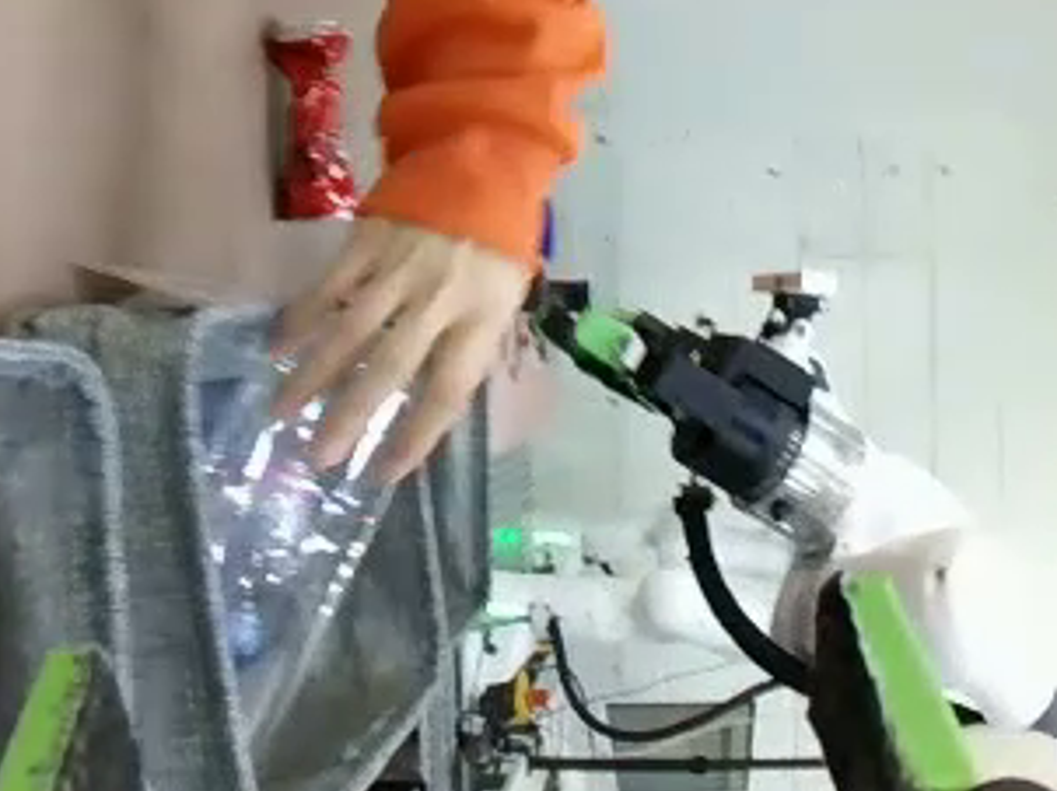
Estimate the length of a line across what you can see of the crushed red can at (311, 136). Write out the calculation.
Physical size ~ 11.9 cm
Edge pixels: (305, 27), (317, 219)
Size in pixels = sqrt((317 - 305)**2 + (219 - 27)**2) = 192 px
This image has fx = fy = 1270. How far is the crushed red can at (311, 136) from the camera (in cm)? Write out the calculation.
Distance = focal length * physical size / size in pixels = 1270 * 11.9 / 192 = 78.7 cm
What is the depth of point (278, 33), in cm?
79.3
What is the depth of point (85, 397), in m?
0.384
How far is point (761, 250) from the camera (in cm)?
351.1
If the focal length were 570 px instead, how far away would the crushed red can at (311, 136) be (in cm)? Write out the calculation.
Distance = focal length * physical size / size in pixels = 570 * 11.9 / 192 = 35.3 cm
